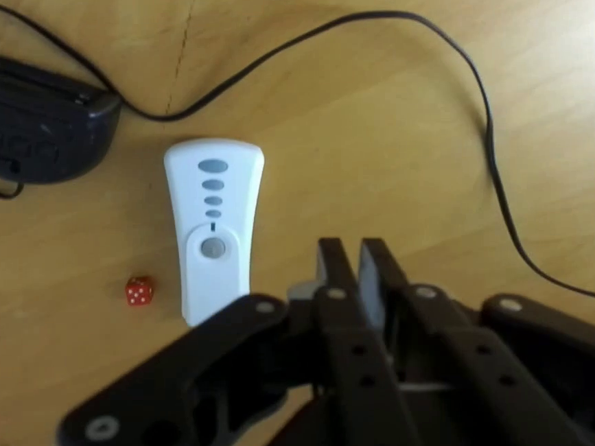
[request] Compared with the point at (397, 296), is the point at (527, 75) farther from the camera?
A. No
B. Yes
[reply] B
[request] Compared with the point at (193, 241), is the point at (383, 432) farther from the camera?
A. Yes
B. No
[reply] B
[request] Compared with the point at (404, 394), is the point at (550, 30) farther from the camera?
A. Yes
B. No
[reply] A
[request] Estimate depth: the point at (235, 339).
A. 0.106 m
B. 0.070 m
[reply] A
